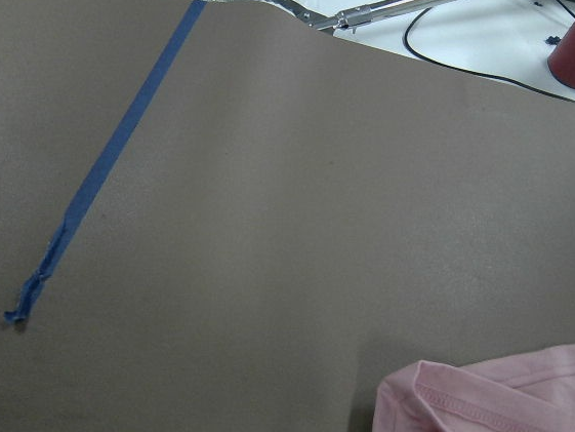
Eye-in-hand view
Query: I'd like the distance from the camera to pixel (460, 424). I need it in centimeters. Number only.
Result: 20.8
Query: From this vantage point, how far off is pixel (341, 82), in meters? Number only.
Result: 0.321
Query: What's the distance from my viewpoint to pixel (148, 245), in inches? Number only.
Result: 9.4
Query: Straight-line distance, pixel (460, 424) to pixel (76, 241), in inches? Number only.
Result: 7.8
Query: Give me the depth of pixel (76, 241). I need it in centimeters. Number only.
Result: 23.6
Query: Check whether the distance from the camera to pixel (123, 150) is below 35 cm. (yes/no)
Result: yes
